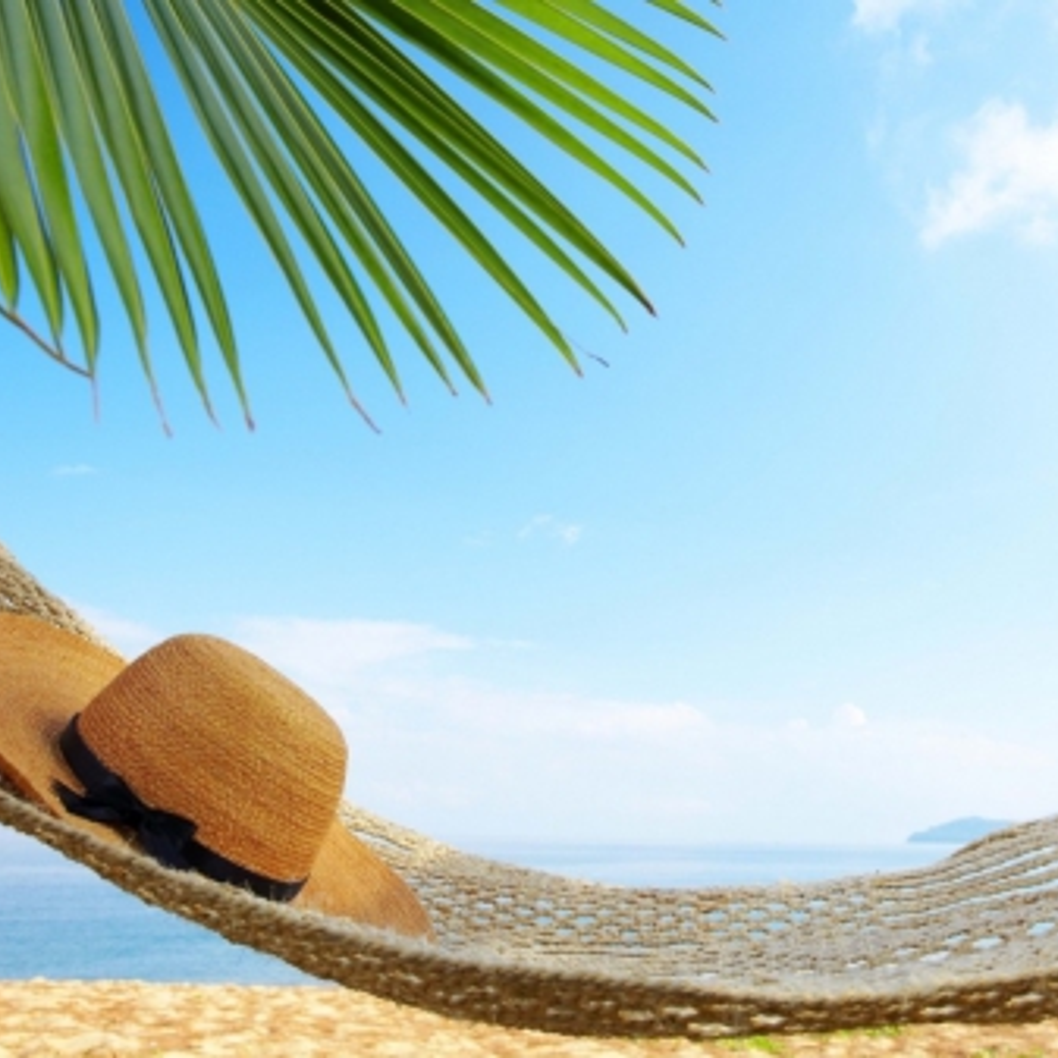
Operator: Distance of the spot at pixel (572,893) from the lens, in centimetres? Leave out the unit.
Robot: 146.7
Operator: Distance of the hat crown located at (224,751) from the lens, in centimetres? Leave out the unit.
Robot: 127.6
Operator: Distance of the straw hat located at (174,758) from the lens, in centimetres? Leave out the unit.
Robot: 125.7
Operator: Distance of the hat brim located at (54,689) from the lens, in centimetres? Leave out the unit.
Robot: 135.2
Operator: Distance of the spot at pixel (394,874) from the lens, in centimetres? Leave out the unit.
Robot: 148.4
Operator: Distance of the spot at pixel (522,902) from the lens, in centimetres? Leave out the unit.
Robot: 144.9
